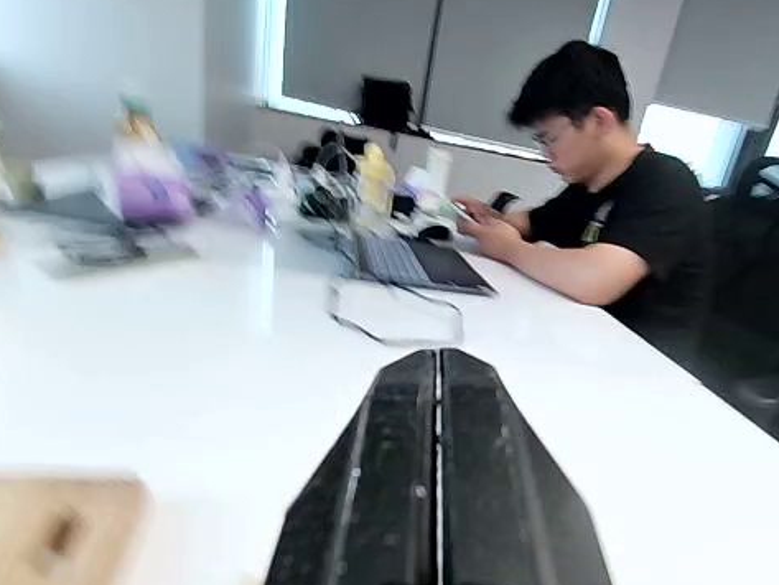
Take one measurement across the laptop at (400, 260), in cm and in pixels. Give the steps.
True span ≈ 23.0 cm
Edges: (352, 253), (476, 272)
Apparent span = √((476 - 352)² + (272 - 253)²) = 125 px
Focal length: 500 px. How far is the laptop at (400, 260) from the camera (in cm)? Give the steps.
Depth = focal length · true span / apparent span = 500 · 23.0 / 125 = 92.0 cm
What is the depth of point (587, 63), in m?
0.98
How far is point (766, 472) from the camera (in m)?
0.48
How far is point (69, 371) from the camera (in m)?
0.42
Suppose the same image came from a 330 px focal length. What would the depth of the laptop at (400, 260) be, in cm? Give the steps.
Depth = focal length · true span / apparent span = 330 · 23.0 / 125 = 60.7 cm
